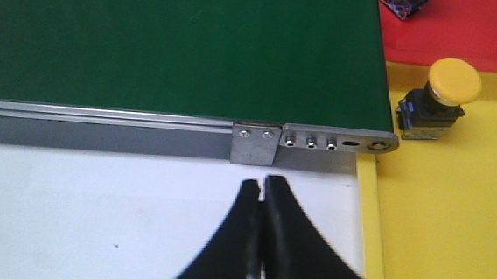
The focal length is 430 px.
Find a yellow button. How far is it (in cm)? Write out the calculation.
Pixel: (455, 81)
Edge pixels: (429, 81), (480, 81)
Size in pixels = 480 - 429 = 51 px
True size: about 3.6 cm
Distance = focal length * true size / size in pixels = 430 * 3.6 / 51 = 30.4 cm
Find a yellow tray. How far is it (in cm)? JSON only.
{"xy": [455, 243], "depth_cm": 32.5}
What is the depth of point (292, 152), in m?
0.35
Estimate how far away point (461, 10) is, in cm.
45.0
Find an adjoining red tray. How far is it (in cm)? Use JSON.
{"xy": [482, 17], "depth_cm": 44.8}
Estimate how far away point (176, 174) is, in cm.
33.5
